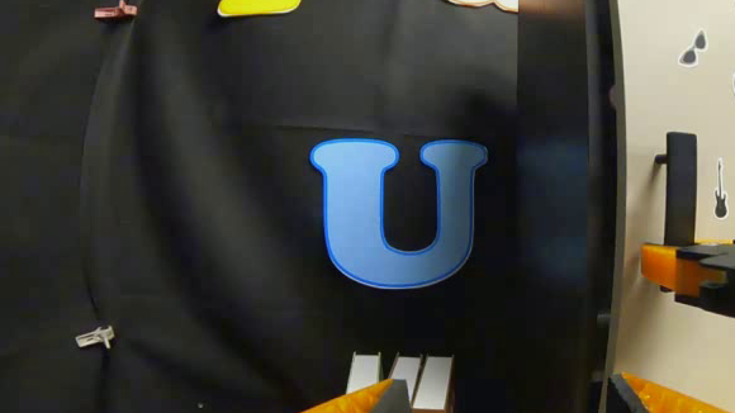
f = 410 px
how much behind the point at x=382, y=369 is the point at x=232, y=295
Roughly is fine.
The point at x=232, y=295 is 0.25m farther back.
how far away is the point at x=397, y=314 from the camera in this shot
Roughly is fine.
It's roughly 0.77m from the lens.
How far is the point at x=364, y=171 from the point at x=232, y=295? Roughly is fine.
That's roughly 0.40m.
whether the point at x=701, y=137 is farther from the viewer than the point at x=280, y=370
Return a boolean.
False
